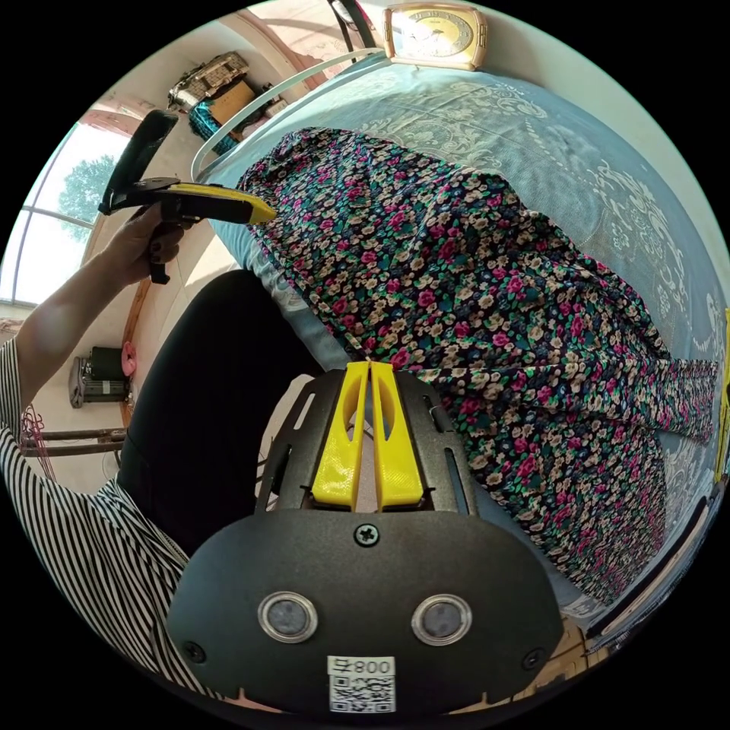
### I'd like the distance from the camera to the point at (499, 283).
Approx. 19.0 centimetres.

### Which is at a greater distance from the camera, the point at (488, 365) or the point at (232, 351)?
The point at (232, 351).

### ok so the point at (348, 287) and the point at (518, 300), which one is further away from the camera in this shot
The point at (348, 287).

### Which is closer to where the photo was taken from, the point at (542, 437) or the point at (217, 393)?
The point at (542, 437).

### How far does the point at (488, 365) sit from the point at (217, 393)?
Approx. 28.3 centimetres.

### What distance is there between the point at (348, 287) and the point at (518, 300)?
Approx. 18.7 centimetres.

